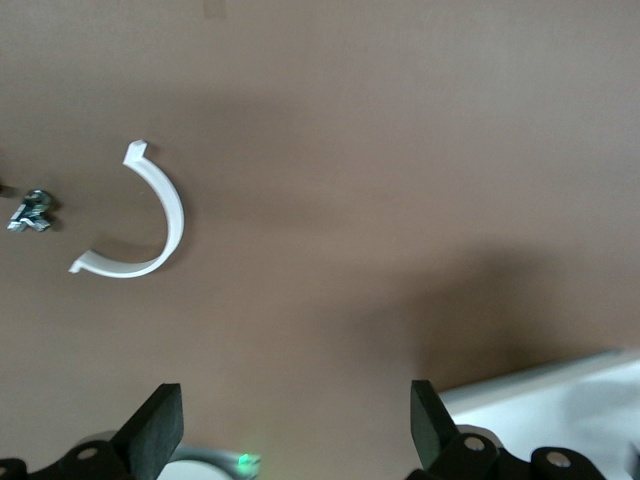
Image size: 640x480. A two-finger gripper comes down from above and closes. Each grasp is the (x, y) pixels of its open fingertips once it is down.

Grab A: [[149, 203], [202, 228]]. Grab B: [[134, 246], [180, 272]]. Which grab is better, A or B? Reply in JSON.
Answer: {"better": "B", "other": "off_balance"}

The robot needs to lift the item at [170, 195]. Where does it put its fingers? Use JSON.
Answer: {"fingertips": [[159, 242], [181, 255]]}

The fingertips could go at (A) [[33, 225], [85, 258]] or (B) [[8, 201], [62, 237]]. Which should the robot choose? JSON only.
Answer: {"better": "B", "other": "finger_hits_object"}

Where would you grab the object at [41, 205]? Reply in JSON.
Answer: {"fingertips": [[14, 203], [57, 231]]}

